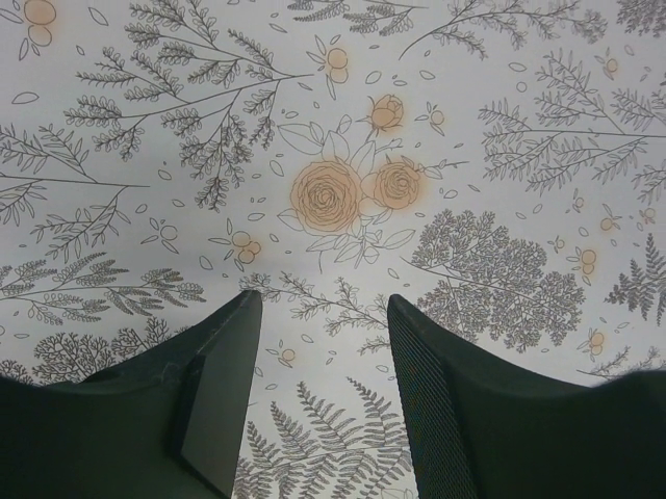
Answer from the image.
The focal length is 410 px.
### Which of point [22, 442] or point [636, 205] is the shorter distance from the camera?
Point [22, 442]

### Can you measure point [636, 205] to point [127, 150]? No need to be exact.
Approx. 0.31 m

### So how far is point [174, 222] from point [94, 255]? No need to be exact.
Approx. 0.04 m

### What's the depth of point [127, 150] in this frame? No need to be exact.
Approx. 0.20 m

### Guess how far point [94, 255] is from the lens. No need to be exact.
Approx. 0.20 m

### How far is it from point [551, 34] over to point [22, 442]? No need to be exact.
Approx. 0.29 m

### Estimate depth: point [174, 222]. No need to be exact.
Approx. 0.21 m

